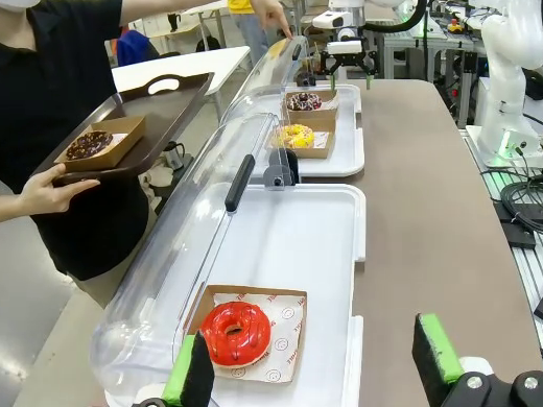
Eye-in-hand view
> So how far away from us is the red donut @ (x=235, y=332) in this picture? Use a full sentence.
Along the camera's viewing axis, the red donut @ (x=235, y=332) is 0.450 m out.
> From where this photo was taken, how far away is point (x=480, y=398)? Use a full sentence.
The distance between the lens and point (x=480, y=398) is 0.075 m.
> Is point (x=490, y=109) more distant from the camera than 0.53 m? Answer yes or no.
Yes
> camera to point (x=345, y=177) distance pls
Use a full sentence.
In camera coordinates, point (x=345, y=177) has a depth of 0.721 m.
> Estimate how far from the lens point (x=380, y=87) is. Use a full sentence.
The distance from the camera to point (x=380, y=87) is 1.062 m.
